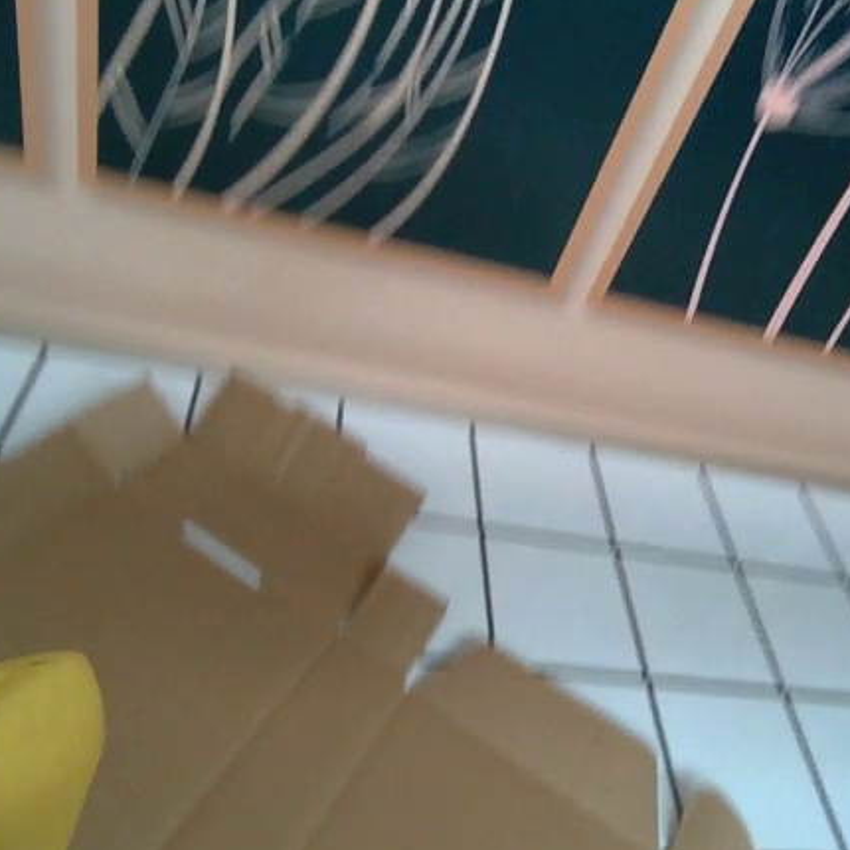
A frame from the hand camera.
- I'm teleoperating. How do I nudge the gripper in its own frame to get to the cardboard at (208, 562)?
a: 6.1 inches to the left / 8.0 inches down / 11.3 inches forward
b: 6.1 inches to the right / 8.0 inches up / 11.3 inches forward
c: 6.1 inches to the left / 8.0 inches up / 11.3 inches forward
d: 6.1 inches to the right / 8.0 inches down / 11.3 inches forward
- a
